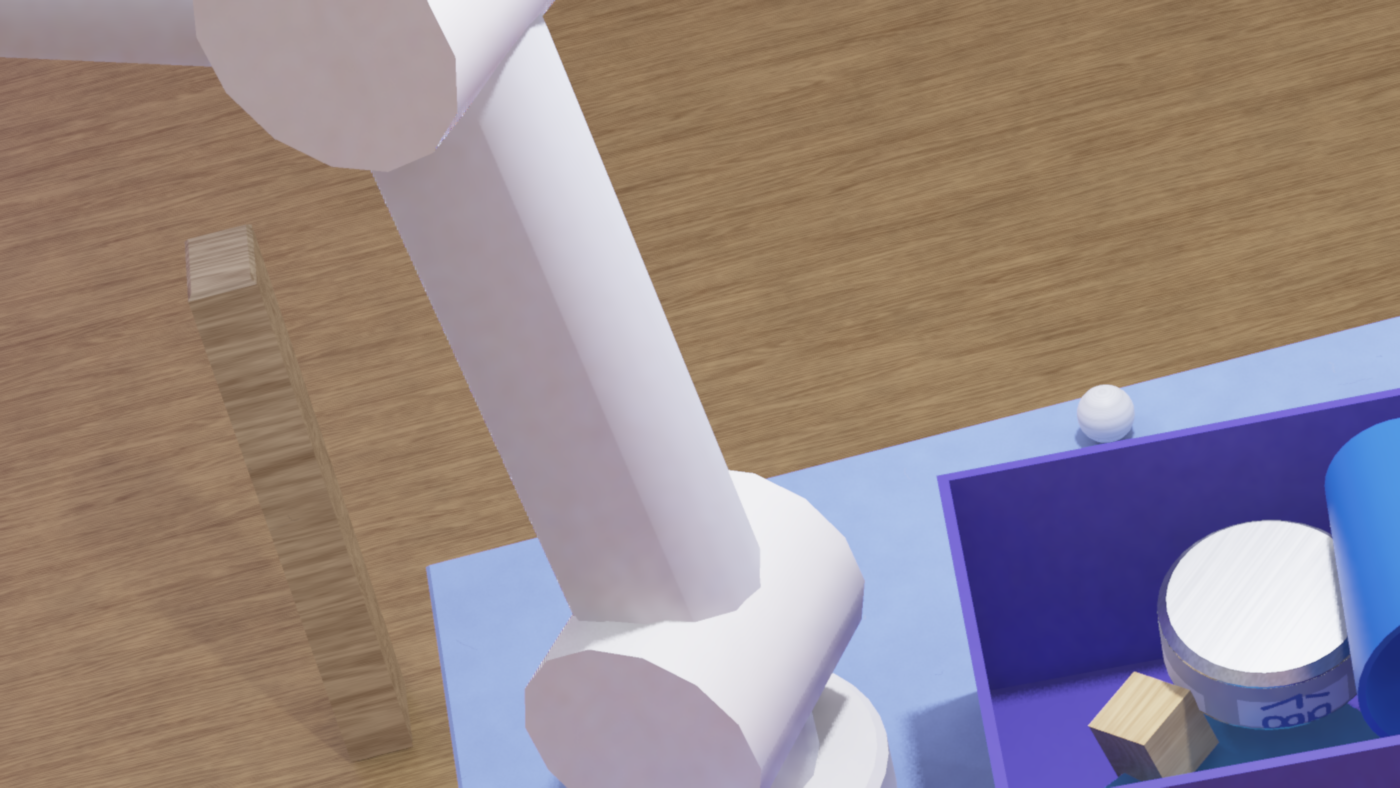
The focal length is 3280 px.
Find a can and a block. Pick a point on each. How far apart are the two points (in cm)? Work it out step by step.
Can: at (1258, 626), depth ≈ 127.6 cm
Block: at (1153, 730), depth ≈ 127.8 cm
Gap in the image plane ≈ 5.7 cm
Depth gap = 127.8 - 127.6 = 0.2 cm
Straight-line distance = √(gap in the image plane² + depth gap²) = √(5.7² + 0.2²) = 5.7 cm
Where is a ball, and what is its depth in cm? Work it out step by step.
Position in the image: (1105, 413)
Opposite edges: (1086, 434), (1125, 394)
Span in pixels = √((1125 - 1086)² + (434 - 394)²) = 56 px
Actual span ≈ 2.6 cm
Distance from the camera = focal length × actual span / span in pixels = 3280 × 2.6 / 56 = 152.3 cm
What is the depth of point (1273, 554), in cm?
129.9
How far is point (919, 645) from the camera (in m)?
1.437
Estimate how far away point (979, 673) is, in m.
1.237
